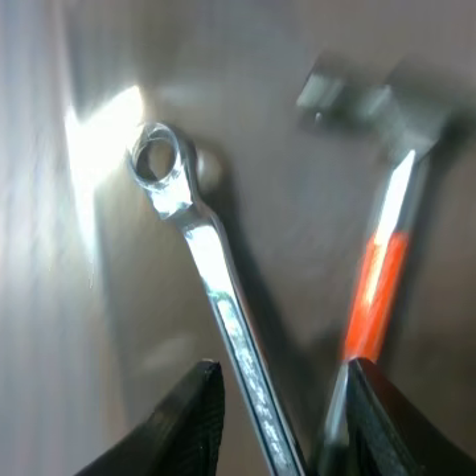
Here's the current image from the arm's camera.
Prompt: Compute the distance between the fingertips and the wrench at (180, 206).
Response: The wrench at (180, 206) is 2.5 inches away.

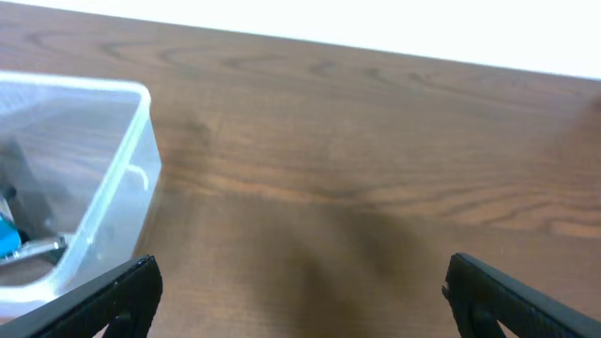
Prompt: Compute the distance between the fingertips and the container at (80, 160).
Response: The container is 13.4 inches away.

